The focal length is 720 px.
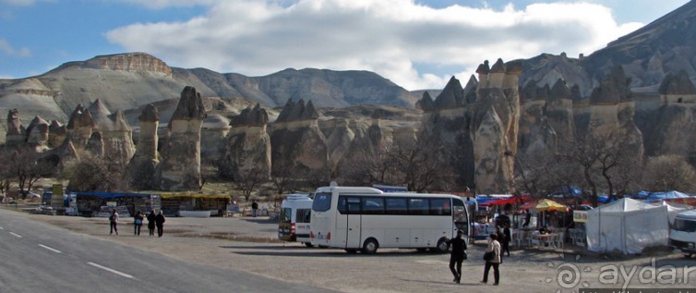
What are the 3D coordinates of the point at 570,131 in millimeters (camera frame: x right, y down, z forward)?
(20323, -1352, 65409)

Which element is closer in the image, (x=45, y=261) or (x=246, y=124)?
(x=45, y=261)

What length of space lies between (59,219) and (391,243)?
82.7ft

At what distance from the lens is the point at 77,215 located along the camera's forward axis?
157 ft

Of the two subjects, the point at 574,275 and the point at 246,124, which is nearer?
the point at 574,275

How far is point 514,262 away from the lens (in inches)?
837

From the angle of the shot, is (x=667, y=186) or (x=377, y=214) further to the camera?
(x=667, y=186)

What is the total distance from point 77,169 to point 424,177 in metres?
31.0

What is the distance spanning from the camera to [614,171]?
3641cm

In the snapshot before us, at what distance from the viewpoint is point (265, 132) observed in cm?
7510

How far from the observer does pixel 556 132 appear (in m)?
64.5

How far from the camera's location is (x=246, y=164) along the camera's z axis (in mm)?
72360

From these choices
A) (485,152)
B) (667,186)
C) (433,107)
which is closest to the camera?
(667,186)

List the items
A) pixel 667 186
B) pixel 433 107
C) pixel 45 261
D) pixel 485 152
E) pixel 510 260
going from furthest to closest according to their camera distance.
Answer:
pixel 433 107 → pixel 485 152 → pixel 667 186 → pixel 510 260 → pixel 45 261

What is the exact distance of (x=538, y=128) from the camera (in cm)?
6171

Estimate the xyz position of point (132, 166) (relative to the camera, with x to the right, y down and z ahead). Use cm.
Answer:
(-1999, 188, 6647)

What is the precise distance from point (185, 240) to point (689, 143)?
176ft

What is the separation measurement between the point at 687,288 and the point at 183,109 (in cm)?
5407

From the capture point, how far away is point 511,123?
59033 mm

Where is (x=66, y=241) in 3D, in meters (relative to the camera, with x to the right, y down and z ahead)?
(-9.38, 3.16, 23.86)

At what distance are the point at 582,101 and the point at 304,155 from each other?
97.2ft

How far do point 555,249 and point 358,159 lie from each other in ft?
127

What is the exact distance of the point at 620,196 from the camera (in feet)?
97.3
